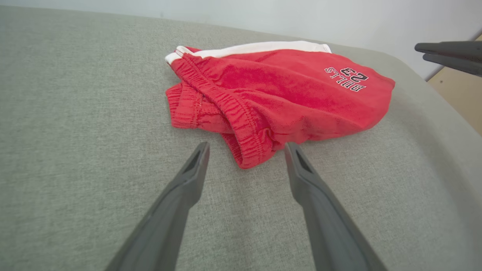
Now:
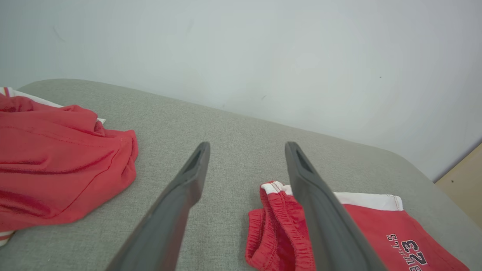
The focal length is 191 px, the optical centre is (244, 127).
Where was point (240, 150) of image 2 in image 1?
[165, 74]
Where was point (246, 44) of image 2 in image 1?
out of view
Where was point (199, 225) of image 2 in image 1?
[77, 221]
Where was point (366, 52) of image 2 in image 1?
out of view
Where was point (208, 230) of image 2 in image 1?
[94, 225]
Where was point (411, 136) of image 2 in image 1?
[405, 30]
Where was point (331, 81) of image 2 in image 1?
out of view
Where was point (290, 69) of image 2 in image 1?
out of view
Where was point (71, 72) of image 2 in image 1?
out of view
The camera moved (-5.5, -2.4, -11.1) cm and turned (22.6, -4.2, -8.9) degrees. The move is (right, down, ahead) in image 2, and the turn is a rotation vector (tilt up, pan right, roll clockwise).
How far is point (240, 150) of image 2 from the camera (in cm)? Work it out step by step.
In image 1: (165, 74)
Lens distortion: small
With the camera's turn undone = (165, 74) rotated by (-22.6, 4.2, 8.9) degrees = (187, 141)
Disparity in x = 187 - 240 = -53 px
Pixels from centre = 187 - 244 = -57 px
Depth = (focal length * move right - pixels from centre * move ahead) / disparity = (191 * (-5.5) - (-57) * (-11.1)) / (-53) = (-1050.5 - 632.7) / (-53) = -1683.2 / (-53) = 31.8 cm
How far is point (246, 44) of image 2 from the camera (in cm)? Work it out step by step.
In image 1: out of view, so can't triangulate
Estimated depth ≈ 53.4 cm
